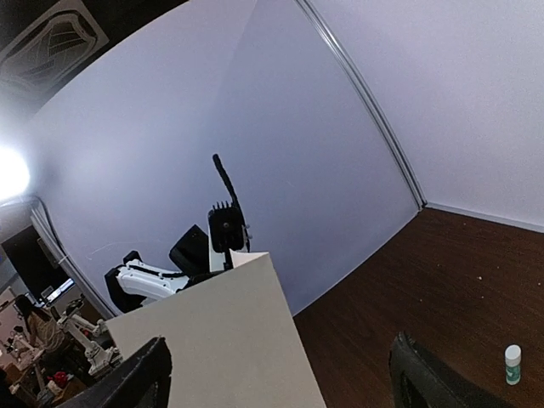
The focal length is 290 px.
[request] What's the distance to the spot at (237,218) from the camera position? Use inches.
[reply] 12.1 in, roughly.
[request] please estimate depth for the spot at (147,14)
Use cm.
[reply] Roughly 203.2 cm.
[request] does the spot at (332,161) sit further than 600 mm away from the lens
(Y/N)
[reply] Y
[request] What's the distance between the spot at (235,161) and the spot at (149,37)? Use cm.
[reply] Best guess: 43.6 cm.
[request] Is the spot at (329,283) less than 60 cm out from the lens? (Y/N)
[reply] N
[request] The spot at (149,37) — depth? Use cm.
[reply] 65.7 cm.
